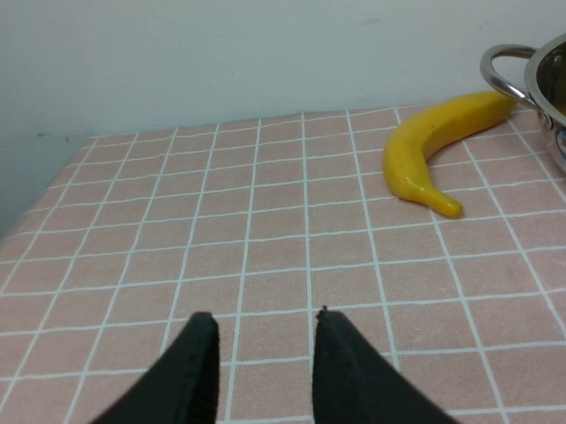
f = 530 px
- the spot at pixel (72, 36) camera distance (cm): 51.4
- nearer the camera, the spot at pixel (438, 241) or the spot at pixel (164, 53): spot at pixel (438, 241)
- Euclidean distance the spot at pixel (165, 239) to the spot at pixel (164, 53) (cm): 21.2
- distance from camera to the spot at pixel (56, 373) (cm): 31.2
- Distance (the spot at pixel (56, 373), the spot at pixel (72, 36)) (cm): 34.3
